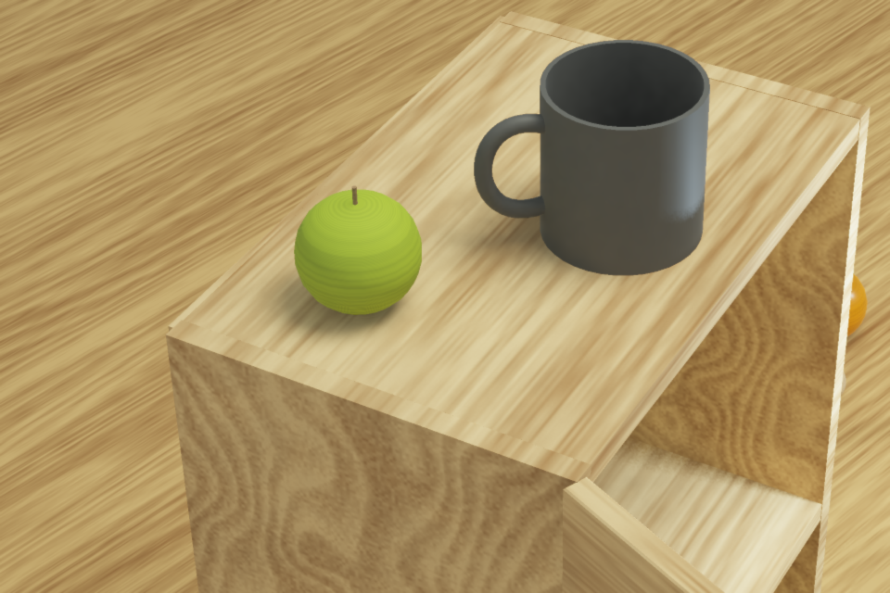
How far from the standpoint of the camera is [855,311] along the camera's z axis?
6.834 feet

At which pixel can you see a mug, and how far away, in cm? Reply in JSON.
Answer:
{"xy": [612, 171], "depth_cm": 115.6}

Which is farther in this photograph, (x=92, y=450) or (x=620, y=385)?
(x=92, y=450)

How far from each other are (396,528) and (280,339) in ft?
0.368

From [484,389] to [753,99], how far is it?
30.4 centimetres

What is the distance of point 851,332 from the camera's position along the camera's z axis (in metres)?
2.097

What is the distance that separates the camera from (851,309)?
2.080 metres

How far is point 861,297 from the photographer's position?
2089 millimetres

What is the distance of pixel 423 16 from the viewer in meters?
2.611

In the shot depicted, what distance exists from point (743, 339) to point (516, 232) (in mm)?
270

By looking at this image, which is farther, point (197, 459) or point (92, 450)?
point (92, 450)

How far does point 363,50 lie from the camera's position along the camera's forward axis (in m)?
2.555

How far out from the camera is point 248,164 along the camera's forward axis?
237.9 centimetres

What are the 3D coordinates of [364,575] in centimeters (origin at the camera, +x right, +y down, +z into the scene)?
(-4.2, 14.5, 119.0)

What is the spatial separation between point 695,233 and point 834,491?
80.4 centimetres

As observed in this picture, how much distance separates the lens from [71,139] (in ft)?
7.960

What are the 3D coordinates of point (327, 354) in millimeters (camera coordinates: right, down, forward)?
(-59, 29, 1150)

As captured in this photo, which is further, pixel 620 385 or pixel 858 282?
pixel 858 282
